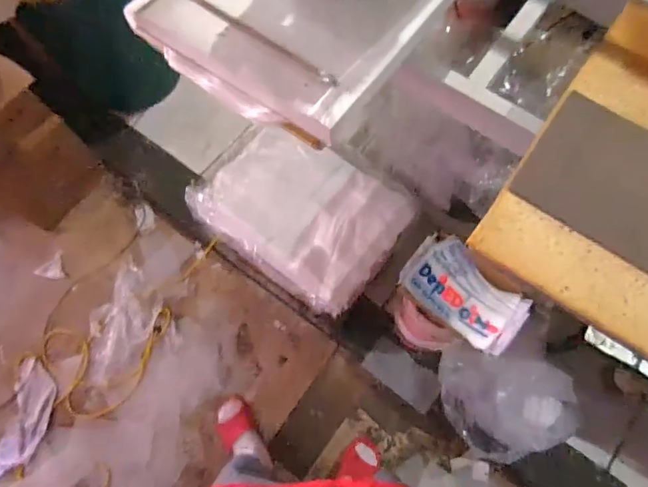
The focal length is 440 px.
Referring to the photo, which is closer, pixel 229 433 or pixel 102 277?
pixel 229 433

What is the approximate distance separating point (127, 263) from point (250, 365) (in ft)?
1.911

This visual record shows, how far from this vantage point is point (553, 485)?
4.438ft

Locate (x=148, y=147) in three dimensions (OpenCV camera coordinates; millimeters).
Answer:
(-651, -358, 1688)

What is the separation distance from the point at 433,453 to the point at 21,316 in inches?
59.36

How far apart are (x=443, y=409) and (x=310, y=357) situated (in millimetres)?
460

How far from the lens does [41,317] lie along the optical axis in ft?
5.465

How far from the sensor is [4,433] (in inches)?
57.57

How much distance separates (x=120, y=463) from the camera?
1421 millimetres

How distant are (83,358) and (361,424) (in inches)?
37.11

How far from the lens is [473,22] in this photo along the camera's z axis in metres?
1.293

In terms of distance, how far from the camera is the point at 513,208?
65.9 centimetres

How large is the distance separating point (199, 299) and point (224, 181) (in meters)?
0.587

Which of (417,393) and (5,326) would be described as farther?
(5,326)

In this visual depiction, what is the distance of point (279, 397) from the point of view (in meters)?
1.477

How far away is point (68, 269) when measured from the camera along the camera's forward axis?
5.622 ft

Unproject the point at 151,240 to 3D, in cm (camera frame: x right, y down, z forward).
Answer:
(-63.9, -1.1, 168.8)

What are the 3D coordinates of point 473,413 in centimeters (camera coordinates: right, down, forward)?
(43.7, 49.6, 126.3)

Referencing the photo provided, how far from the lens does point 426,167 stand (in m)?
1.323

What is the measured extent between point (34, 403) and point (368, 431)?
1078mm

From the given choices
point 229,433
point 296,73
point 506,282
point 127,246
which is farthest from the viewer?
point 127,246

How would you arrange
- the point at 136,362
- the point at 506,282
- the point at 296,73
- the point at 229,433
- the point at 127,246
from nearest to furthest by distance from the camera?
the point at 296,73, the point at 506,282, the point at 229,433, the point at 136,362, the point at 127,246
